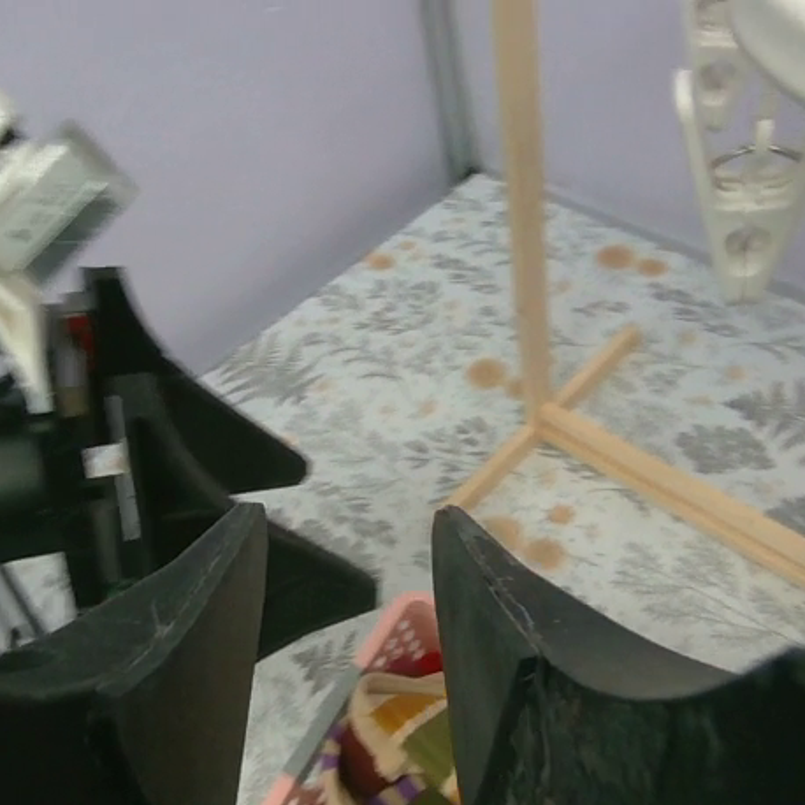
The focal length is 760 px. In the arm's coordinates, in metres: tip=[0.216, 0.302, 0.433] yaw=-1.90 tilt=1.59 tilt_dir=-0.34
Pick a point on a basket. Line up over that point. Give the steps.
Basket: pixel (290, 798)
Where the gripper would land: below the picture
Gap right in the picture ≈ -0.130 m
Gap up in the picture ≈ 0.049 m
Picture right, in the arm's axes = (cos(yaw), sin(yaw)) = (cos(-1.90), sin(-1.90)) = (-0.323, -0.946)
Picture up, in the arm's axes = (-sin(yaw), cos(yaw)) = (0.946, -0.323)
Move = gap right × picture right + gap up × picture up = -0.130 × (-0.323, -0.946) + 0.049 × (0.946, -0.323) = (0.088, 0.107) m
Target = tip + move = (0.216, 0.302) + (0.088, 0.107) = (0.304, 0.409) m
Length of the move = √(0.088² + 0.107²) = 0.139 m
Already lined up (within 0.02 m)? 0.139 ≥ 0.02, so no
